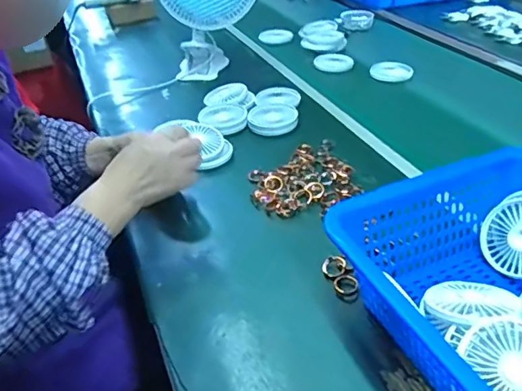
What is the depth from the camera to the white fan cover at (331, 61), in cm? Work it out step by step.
Edge pixels: (313, 63), (354, 63)
True size across the view: about 9.5 cm
Size in the image = 354 - 313 = 41 px
Focal length: about 490 px
Depth = focal length * true size / size in the image = 490 * 9.5 / 41 = 113.5 cm
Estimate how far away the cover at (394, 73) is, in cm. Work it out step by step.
Edge pixels: (369, 70), (413, 74)
True size across the view: about 9.6 cm
Size in the image = sqrt((413 - 369)^2 + (74 - 70)^2) = 44 px
Depth = focal length * true size / size in the image = 490 * 9.6 / 44 = 106.9 cm
